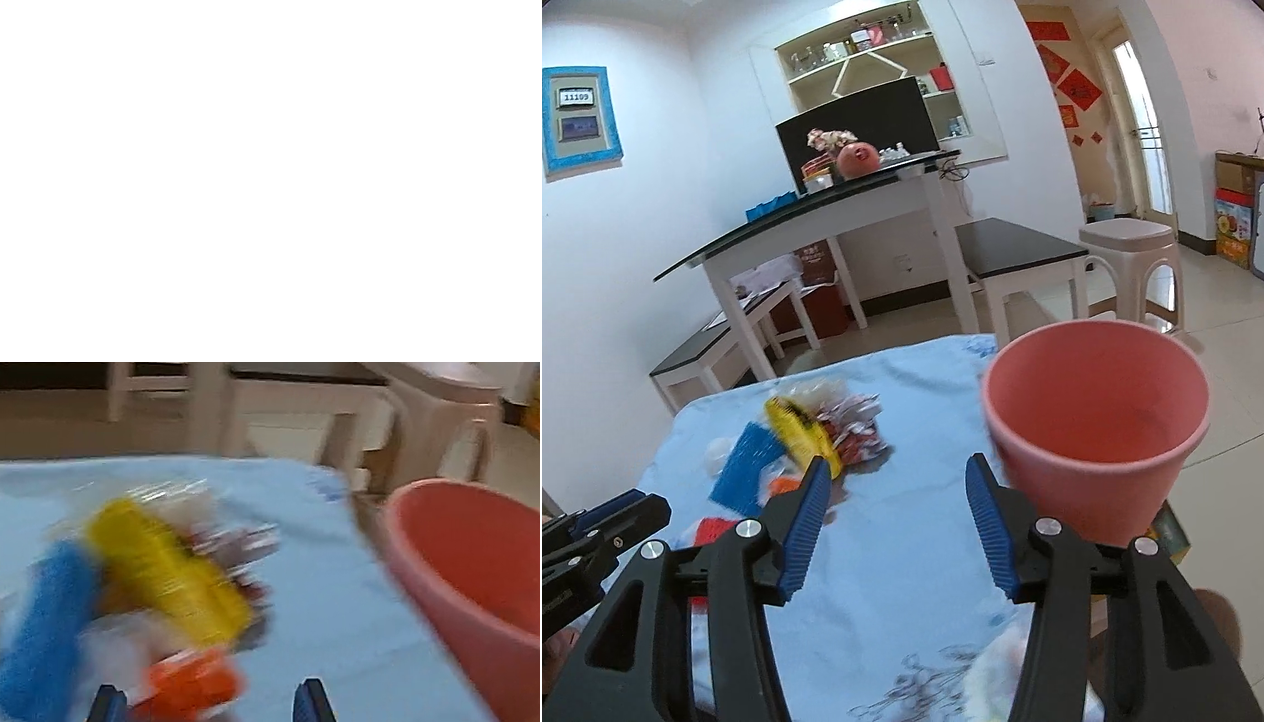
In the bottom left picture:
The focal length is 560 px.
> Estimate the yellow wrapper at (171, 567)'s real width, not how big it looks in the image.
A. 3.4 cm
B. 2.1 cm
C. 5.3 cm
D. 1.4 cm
A. 3.4 cm
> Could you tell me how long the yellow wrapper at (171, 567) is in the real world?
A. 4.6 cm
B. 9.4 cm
B. 9.4 cm
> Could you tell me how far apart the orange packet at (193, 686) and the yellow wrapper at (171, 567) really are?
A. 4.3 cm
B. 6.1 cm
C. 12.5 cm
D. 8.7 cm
B. 6.1 cm
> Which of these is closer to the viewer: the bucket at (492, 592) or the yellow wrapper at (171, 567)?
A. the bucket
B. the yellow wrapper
B. the yellow wrapper
